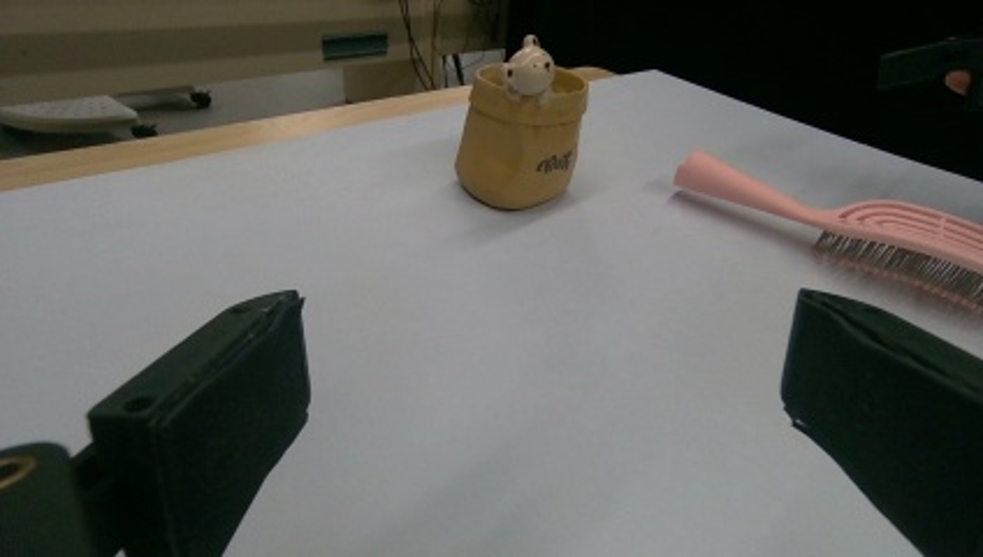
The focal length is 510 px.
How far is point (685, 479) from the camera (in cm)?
19.4
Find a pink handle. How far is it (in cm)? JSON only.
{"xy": [705, 177], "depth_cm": 36.0}
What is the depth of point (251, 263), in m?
0.27
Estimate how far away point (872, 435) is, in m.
0.07
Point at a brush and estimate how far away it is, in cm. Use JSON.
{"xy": [891, 237], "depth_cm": 30.8}
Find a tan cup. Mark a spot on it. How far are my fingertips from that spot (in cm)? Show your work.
Where the fingertips would meet: at (534, 312), depth ≈ 11.4 cm
Tan cup: at (518, 152), depth ≈ 31.5 cm
Forward = object depth - fingertip depth = 31.5 - 11.4 = 20.1 cm
Right of the fingertips ≈ 0.7 cm
Down from the fingertips ≈ -8.7 cm
Distance = sqrt(forward^2 + right^2 + down^2) = sqrt(20.1^2 + 0.7^2 + (-8.7)^2) = 21.9 cm
